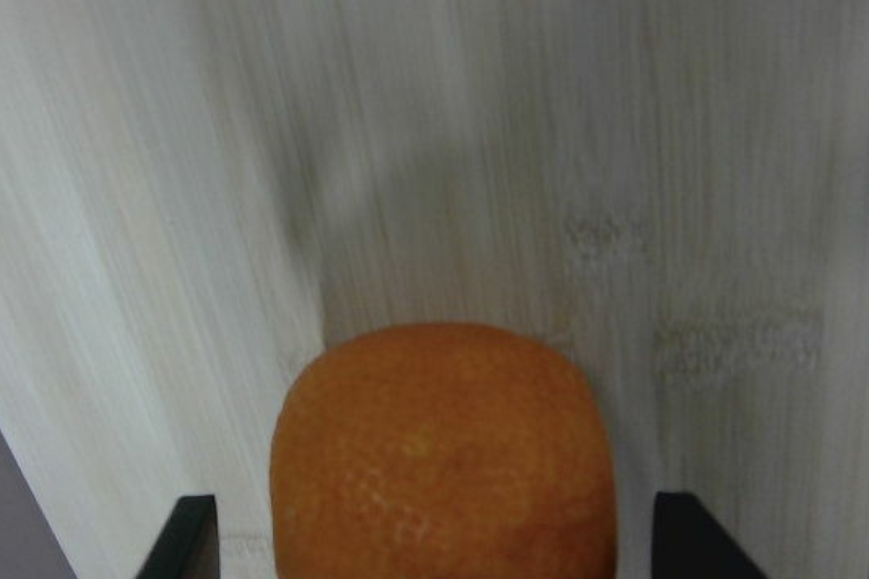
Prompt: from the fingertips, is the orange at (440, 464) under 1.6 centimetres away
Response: No.

